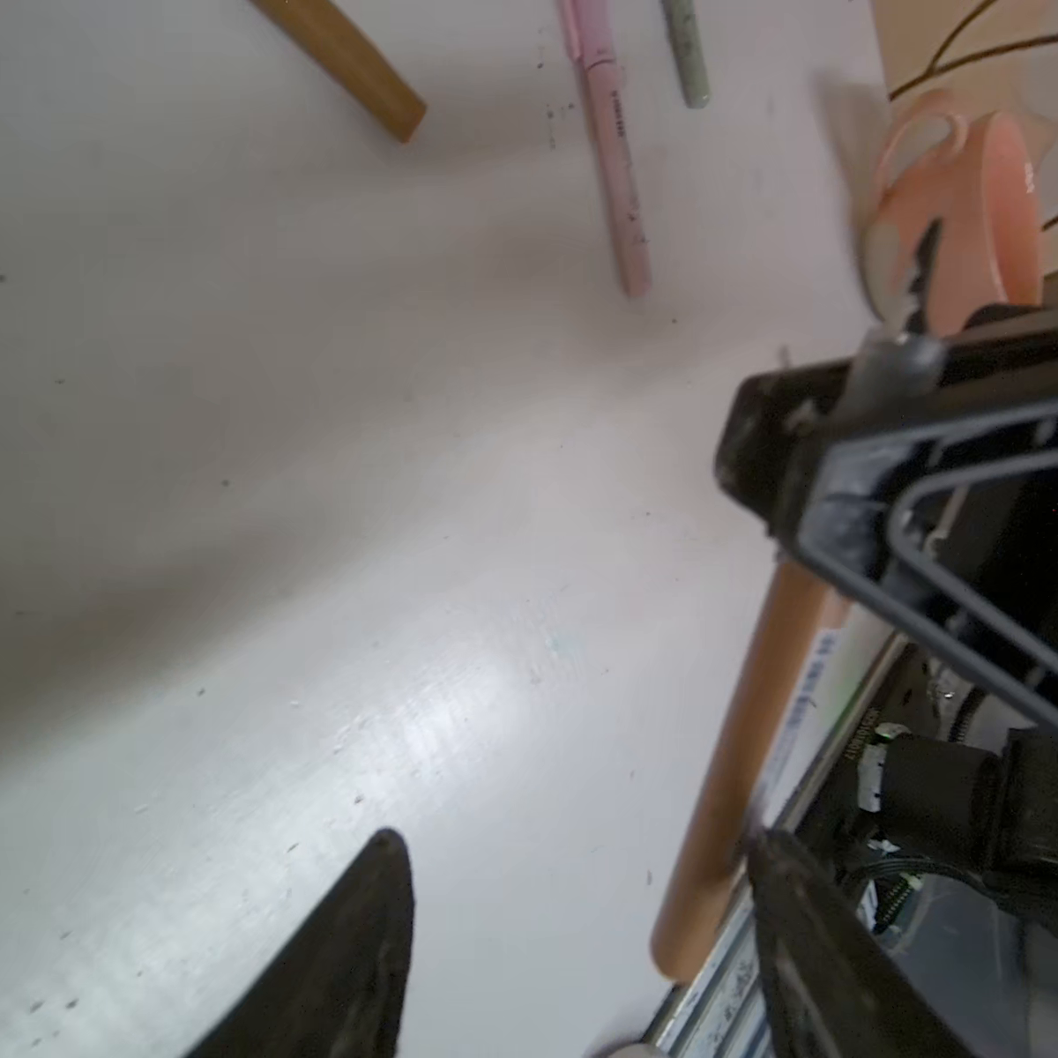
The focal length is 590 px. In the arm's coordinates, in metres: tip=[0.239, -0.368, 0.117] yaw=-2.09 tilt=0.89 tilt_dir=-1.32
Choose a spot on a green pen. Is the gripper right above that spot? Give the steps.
Green pen: at (678, 34)
Spot straight below the gripper: (344, 748)
Gap right in the picture ~ 0.130 m
Gap up in the picture ~ 0.275 m
Picture right, in the arm's axes = (cos(yaw), sin(yaw)) = (cos(-2.09), sin(-2.09)) = (-0.496, -0.868)
Picture up, in the arm's axes = (-sin(yaw), cos(yaw)) = (0.868, -0.496)
Move = gap right * picture right + gap up * picture up = 0.130 * (-0.496, -0.868) + 0.275 * (0.868, -0.496) = (0.174, -0.249) m
Goal = tip + move = (0.239, -0.368) + (0.174, -0.249) = (0.413, -0.617) m
Length of the move = sqrt(0.174**2 + (-0.249)**2) = 0.304 m
Lined up (within 0.02 m)? 0.304 >= 0.02, so no
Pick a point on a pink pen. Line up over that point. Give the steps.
Pink pen: at (601, 112)
Spot straight below the gripper: (344, 748)
Gap right in the picture ~ 0.084 m
Gap up in the picture ~ 0.216 m
Picture right, in the arm's axes = (cos(yaw), sin(yaw)) = (cos(-2.09), sin(-2.09)) = (-0.496, -0.868)
Picture up, in the arm's axes = (-sin(yaw), cos(yaw)) = (0.868, -0.496)
Move = gap right * picture right + gap up * picture up = 0.084 * (-0.496, -0.868) + 0.216 * (0.868, -0.496) = (0.146, -0.180) m
Goal = tip + move = (0.239, -0.368) + (0.146, -0.180) = (0.385, -0.548) m
Length of the move = sqrt(0.146**2 + (-0.180)**2) = 0.232 m
Lined up before the move (within 0.02 m)? 0.232 >= 0.02, so no
